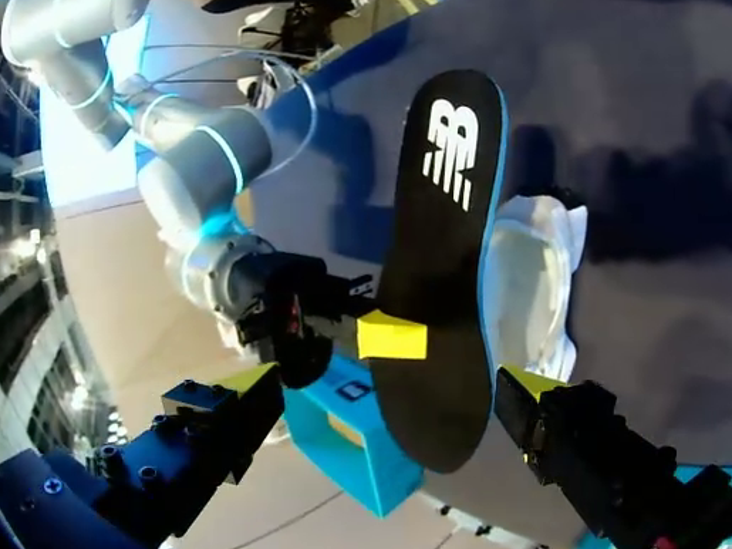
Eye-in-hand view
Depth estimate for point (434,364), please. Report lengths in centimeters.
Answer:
16.7 cm
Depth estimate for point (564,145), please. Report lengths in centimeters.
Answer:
25.0 cm
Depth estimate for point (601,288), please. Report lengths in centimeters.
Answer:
25.4 cm
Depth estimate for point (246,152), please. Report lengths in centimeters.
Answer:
30.6 cm
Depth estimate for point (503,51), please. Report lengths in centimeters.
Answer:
26.1 cm
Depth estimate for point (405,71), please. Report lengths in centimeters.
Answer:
37.6 cm
